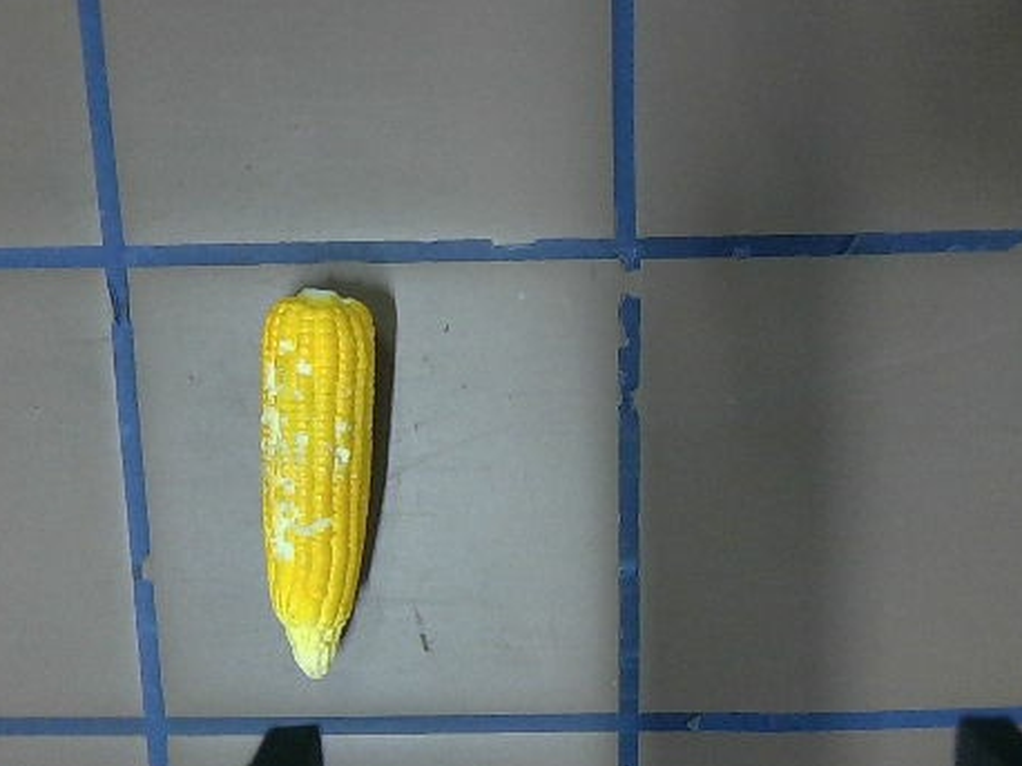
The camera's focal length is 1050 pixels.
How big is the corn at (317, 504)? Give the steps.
Actual size ≈ 18.2 cm
Edge pixels: (317, 291), (317, 677)
Apparent size = 677 - 291 = 386 px
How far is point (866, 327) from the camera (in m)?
0.48
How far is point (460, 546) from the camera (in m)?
0.50
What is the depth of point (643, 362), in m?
0.48
